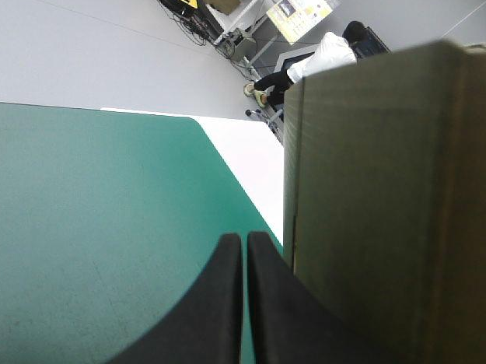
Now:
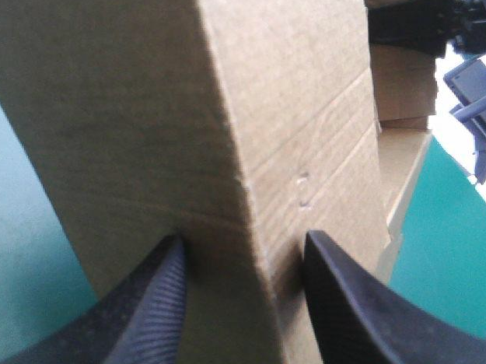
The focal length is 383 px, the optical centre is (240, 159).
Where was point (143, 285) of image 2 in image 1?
on the gripper
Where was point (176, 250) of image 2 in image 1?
on the gripper
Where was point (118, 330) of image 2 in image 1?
on the gripper
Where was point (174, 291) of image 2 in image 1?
on the gripper
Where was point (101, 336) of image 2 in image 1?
on the gripper
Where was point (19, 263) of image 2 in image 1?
out of view
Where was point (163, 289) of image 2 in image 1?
on the gripper
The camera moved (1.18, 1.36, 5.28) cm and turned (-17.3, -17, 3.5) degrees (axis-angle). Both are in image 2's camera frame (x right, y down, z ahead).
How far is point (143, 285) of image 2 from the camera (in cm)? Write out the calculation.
In image 1: it moves with the camera, so can't triangulate
Estimated depth ≈ 8.6 cm
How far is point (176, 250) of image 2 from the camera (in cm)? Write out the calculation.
In image 1: it moves with the camera, so can't triangulate
Estimated depth ≈ 10.4 cm
